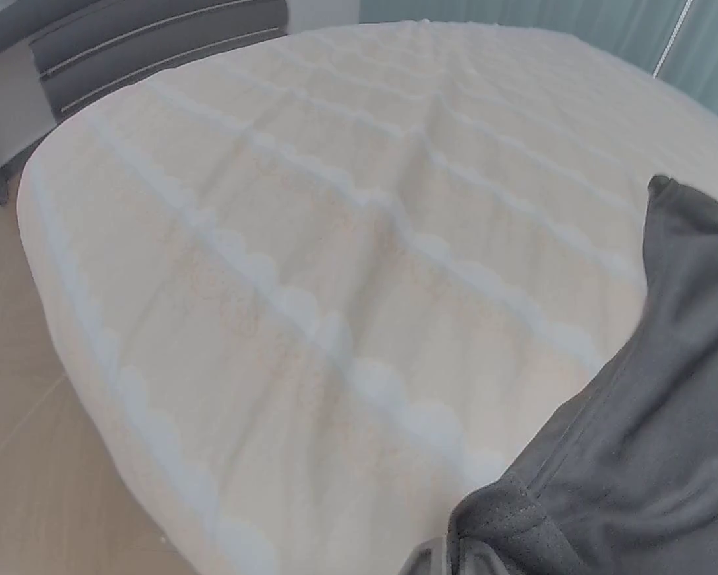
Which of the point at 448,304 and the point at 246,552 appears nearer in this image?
the point at 246,552

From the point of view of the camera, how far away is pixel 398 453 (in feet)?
0.357

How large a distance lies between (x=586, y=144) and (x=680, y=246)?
14.9 cm

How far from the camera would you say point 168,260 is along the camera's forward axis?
175mm

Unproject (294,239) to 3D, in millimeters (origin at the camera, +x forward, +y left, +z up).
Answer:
(180, 33, 25)

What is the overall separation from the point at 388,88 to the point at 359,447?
13.01 inches

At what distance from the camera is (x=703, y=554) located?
0.187 feet

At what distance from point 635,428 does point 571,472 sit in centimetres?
4.1

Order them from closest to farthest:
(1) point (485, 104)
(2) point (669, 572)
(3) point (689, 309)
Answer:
(2) point (669, 572) → (3) point (689, 309) → (1) point (485, 104)

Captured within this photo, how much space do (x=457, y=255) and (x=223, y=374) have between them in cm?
12.1

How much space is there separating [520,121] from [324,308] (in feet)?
0.897

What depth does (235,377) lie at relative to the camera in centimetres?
13.2

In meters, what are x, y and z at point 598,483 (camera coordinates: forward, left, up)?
(0.083, -0.079, -0.064)

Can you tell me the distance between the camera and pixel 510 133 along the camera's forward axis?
0.895 ft

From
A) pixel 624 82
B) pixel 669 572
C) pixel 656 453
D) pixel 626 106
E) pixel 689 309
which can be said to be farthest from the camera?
pixel 624 82

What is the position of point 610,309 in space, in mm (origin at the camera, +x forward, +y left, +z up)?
(148, -130, -6)

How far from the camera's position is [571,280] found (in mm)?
162

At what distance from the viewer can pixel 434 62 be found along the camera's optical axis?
40.6 centimetres

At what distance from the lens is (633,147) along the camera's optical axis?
29.6 centimetres

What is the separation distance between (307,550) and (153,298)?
130 millimetres

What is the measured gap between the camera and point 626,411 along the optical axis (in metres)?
0.101

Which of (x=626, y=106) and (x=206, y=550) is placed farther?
(x=626, y=106)

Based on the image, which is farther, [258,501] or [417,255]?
[417,255]
